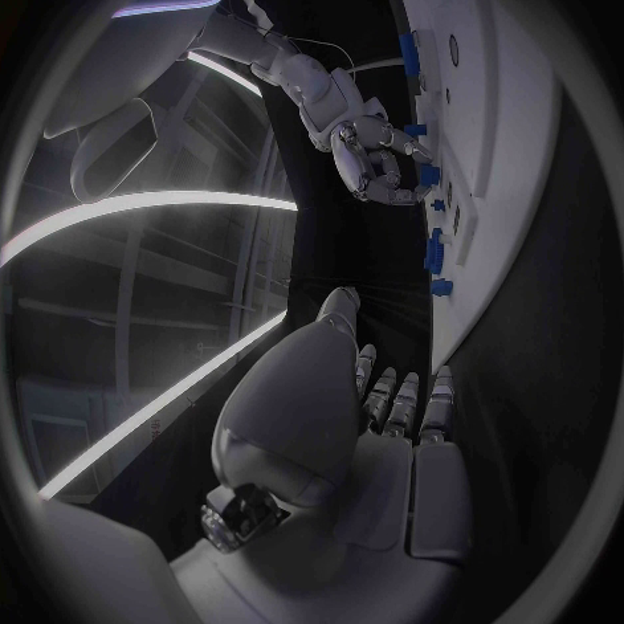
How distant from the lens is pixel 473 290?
0.092m

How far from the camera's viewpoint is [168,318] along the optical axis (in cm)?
169.8

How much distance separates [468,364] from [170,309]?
235.5 centimetres

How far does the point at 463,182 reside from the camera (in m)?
0.093

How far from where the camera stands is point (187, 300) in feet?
6.200

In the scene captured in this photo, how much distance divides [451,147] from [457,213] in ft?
0.224

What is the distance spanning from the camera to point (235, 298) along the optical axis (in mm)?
2309

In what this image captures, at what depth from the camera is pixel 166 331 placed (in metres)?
1.730

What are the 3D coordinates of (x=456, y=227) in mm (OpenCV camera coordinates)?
(113, -54, 110)

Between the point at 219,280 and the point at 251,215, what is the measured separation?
3.045ft

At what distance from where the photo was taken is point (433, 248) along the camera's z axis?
0.190 metres

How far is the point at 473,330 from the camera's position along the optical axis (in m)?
0.099

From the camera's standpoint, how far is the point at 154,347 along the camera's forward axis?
5.251 feet

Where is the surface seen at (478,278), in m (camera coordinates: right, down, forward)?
(0.103, -0.017, 0.083)

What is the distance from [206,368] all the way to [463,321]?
1.698 metres

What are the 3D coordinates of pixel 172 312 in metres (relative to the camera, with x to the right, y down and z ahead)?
(-1.597, -0.003, 1.739)

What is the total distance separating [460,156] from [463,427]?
166mm
